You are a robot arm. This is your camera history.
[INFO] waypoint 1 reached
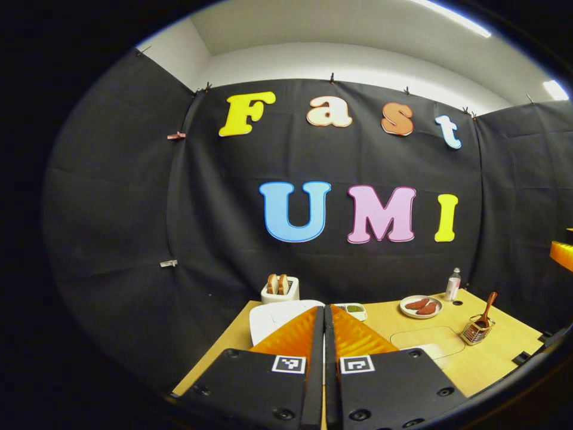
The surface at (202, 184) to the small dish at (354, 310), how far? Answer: Roughly 995 mm
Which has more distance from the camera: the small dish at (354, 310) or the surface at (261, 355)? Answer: The small dish at (354, 310)
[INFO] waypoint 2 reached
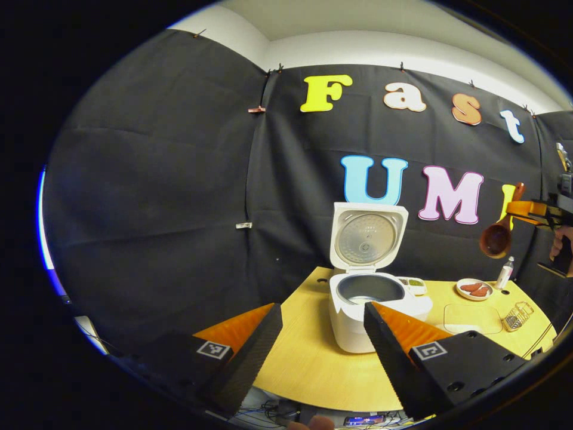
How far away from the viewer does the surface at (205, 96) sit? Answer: Roughly 658 mm
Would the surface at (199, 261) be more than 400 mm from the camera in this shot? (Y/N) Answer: Y
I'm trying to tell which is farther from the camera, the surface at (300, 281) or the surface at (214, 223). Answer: The surface at (300, 281)
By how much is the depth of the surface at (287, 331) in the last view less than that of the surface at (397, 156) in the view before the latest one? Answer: 316 mm
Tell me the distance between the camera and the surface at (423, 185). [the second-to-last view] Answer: Roughly 773 mm
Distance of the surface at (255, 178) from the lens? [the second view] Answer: Roughly 1037 mm
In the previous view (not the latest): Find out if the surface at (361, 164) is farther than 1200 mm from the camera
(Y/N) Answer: N
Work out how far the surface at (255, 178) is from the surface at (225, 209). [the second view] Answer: Roughly 266 mm
